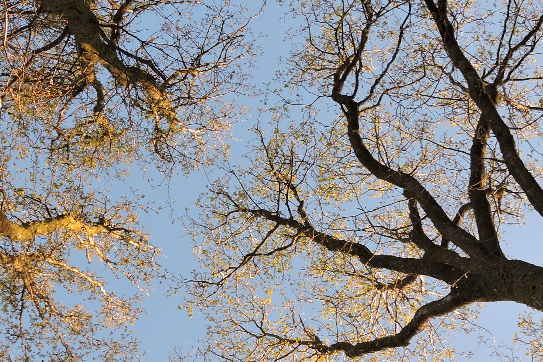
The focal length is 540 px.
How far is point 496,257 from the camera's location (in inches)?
255

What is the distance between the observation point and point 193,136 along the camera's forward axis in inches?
334

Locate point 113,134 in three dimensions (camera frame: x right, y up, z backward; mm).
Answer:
(-2663, 781, -8705)

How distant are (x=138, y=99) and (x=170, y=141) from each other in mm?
894

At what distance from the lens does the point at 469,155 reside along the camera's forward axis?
290 inches

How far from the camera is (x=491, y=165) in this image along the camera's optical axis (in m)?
8.10

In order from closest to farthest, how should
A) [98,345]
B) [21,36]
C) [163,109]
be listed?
[21,36], [163,109], [98,345]

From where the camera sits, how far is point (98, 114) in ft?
28.2

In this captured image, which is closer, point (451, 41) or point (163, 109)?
point (451, 41)

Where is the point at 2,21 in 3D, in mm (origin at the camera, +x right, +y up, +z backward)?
(-2021, 1197, -3815)

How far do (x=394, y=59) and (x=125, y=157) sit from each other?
4.49 m

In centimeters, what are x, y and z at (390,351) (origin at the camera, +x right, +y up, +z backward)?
(174, -260, -847)

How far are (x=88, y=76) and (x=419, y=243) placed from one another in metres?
5.29

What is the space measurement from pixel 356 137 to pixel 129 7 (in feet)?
11.8

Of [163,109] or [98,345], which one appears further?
[98,345]

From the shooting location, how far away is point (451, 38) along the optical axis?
653 cm

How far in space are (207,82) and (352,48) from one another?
2202mm

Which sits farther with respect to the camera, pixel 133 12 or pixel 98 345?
pixel 98 345

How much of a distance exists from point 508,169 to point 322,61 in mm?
3369

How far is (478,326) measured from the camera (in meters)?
8.59

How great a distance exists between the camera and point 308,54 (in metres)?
8.69

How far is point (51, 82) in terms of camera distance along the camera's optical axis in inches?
291

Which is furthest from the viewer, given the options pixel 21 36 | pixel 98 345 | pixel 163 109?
pixel 98 345
